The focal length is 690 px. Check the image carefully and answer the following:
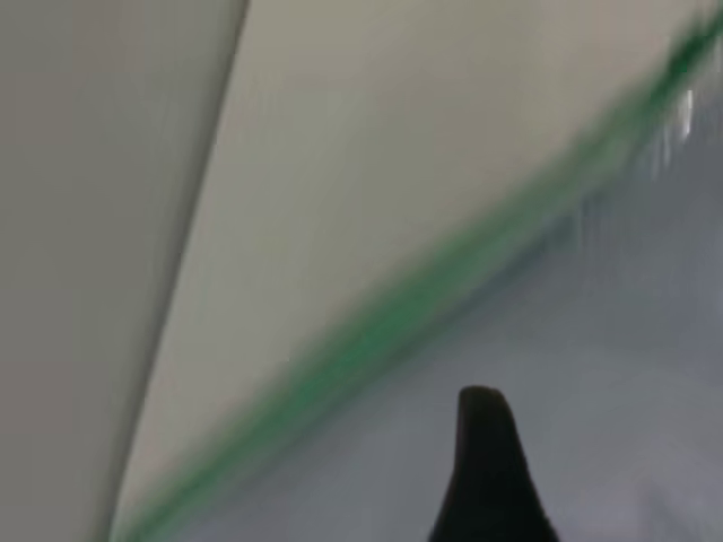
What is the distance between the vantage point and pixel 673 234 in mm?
363

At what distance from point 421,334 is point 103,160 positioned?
26.2cm

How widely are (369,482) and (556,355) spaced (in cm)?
12.0

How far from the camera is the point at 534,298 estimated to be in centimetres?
37.4

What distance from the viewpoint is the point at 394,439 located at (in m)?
0.374

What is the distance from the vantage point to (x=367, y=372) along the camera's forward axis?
1.312 feet

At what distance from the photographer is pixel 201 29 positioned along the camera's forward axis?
0.532 meters

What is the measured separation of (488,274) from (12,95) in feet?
1.116

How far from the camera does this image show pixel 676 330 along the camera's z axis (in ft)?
1.126

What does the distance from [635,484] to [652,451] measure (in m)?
0.018

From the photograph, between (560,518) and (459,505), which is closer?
(459,505)

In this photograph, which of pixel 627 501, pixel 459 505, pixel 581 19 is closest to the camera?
pixel 459 505

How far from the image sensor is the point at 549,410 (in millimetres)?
352

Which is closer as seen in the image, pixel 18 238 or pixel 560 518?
pixel 560 518

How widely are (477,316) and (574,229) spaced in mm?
72

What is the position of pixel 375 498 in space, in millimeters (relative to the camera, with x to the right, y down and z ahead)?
(3, 116, 367)

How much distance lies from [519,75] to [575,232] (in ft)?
0.390

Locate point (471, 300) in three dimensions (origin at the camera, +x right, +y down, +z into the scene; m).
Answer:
(0.058, 0.012, 0.390)

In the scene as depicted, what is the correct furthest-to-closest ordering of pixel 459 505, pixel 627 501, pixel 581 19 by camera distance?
pixel 581 19, pixel 627 501, pixel 459 505

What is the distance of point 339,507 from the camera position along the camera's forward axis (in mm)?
373

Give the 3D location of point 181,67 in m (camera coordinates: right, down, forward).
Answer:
(-0.140, -0.159, 0.522)

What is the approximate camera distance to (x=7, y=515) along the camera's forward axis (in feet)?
1.440

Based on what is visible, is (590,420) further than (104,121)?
No
